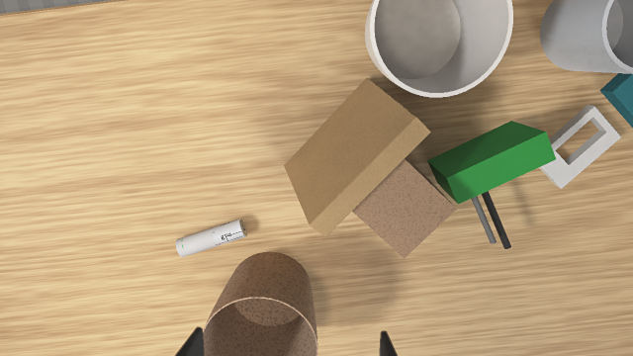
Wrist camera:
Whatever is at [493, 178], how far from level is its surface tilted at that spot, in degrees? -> 0 degrees.
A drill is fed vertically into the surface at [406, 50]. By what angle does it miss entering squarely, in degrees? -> 0 degrees.
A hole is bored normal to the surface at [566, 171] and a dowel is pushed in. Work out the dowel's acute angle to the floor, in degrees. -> 90 degrees.
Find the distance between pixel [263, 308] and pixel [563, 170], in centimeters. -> 31.3 cm.
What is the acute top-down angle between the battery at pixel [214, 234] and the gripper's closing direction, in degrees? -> 20 degrees.
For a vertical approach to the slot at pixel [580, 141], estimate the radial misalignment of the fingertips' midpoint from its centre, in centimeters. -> 24.6 cm.
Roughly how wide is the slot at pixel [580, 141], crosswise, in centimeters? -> 2.0 cm.
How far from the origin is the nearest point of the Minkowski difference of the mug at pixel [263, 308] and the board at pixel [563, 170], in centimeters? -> 23.6 cm.
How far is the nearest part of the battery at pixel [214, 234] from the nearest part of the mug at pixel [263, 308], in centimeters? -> 2.3 cm.
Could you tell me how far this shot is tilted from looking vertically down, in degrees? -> 15 degrees.
